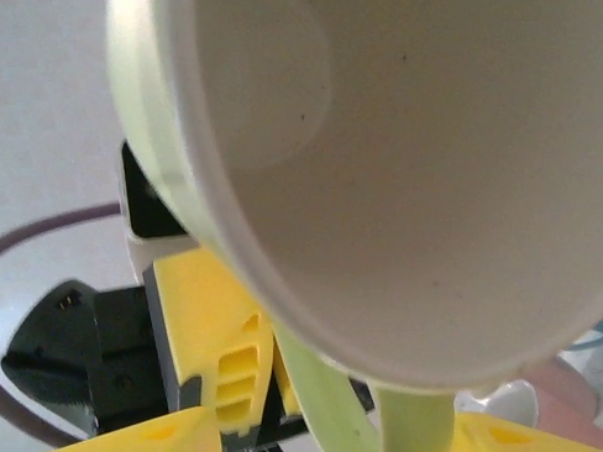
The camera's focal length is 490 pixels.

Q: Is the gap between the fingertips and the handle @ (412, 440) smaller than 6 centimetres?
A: Yes
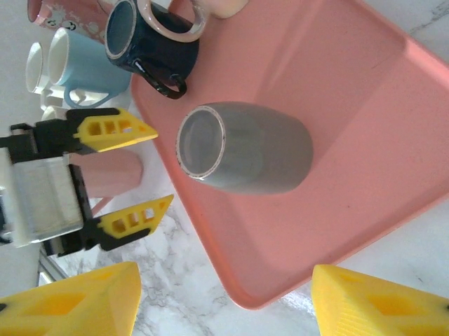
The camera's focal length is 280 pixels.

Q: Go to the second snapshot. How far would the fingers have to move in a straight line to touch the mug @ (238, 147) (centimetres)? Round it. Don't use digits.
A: Eleven centimetres
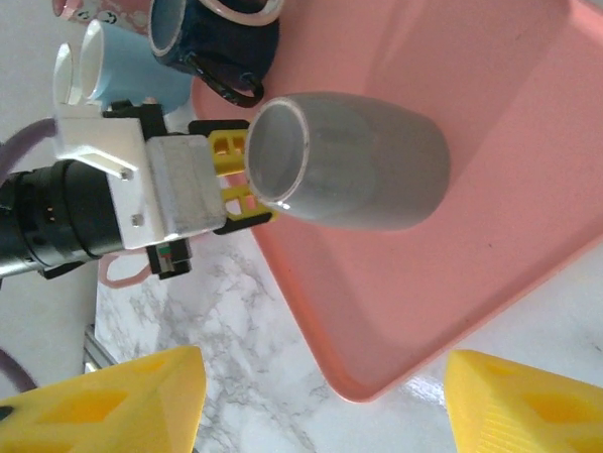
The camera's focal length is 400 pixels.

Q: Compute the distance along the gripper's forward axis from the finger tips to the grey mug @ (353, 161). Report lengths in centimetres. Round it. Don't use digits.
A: Twelve centimetres
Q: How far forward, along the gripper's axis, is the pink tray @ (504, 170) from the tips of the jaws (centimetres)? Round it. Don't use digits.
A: Fourteen centimetres
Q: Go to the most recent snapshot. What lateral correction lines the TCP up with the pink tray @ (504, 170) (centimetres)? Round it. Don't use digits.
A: Right ten centimetres
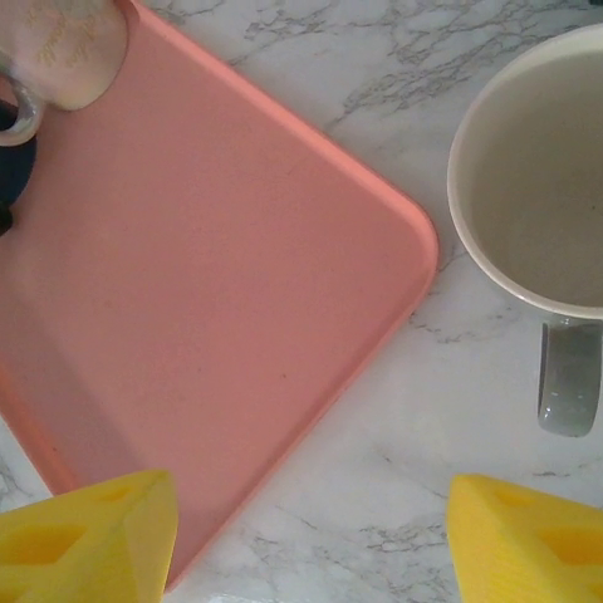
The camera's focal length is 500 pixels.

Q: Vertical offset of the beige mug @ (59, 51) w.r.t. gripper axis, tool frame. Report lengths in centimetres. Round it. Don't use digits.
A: Up nine centimetres
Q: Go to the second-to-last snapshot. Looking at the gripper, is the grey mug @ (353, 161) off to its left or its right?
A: Right
